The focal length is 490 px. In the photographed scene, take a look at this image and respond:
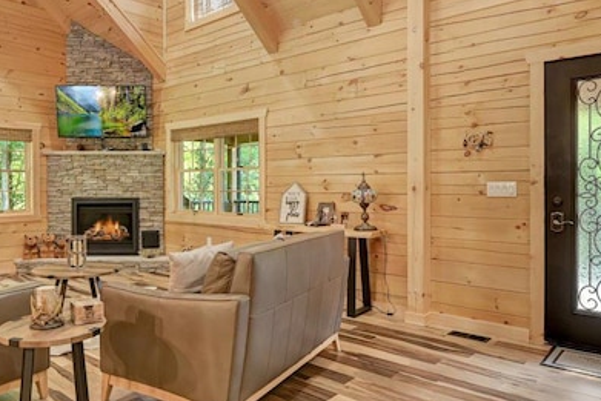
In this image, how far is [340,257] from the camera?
3449mm

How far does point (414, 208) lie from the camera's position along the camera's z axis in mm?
4232

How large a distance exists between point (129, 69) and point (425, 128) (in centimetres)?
429

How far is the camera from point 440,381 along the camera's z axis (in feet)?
10.3

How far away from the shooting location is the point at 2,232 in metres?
5.94

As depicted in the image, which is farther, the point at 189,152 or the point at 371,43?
the point at 189,152

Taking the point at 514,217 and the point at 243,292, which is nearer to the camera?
the point at 243,292

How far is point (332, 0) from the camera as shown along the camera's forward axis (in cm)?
468

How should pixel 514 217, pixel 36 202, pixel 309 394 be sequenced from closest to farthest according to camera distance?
pixel 309 394 → pixel 514 217 → pixel 36 202

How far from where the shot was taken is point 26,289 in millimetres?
2474

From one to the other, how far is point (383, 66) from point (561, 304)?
2352 millimetres

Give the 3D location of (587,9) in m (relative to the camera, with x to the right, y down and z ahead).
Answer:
(1.97, -1.33, 3.57)

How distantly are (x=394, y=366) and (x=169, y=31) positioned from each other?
5.10 meters

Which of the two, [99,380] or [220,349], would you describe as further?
[99,380]

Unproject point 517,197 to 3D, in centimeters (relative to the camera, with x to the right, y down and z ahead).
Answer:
(161, -3, 390)

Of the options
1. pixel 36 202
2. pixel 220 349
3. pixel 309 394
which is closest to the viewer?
pixel 220 349

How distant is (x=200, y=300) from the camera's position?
2.31m

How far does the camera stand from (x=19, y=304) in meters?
2.43

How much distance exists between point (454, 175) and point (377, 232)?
79cm

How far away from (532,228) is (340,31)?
2445 mm

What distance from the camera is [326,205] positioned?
16.0ft

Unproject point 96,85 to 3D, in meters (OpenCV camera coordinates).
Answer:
(-2.81, -1.58, 6.30)

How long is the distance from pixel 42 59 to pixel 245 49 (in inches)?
119
